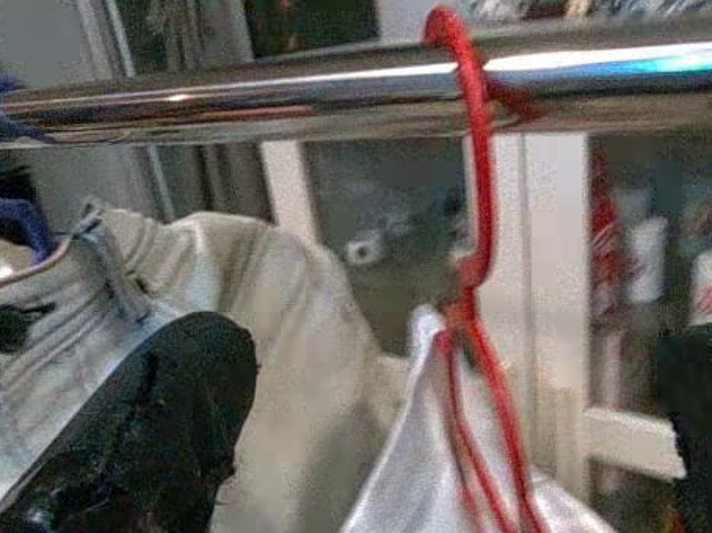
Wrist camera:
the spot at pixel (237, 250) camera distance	13 inches
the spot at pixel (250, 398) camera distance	4 inches
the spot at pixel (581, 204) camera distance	24 inches
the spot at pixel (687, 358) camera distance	4 inches
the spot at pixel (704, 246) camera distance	27 inches
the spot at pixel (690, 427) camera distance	3 inches
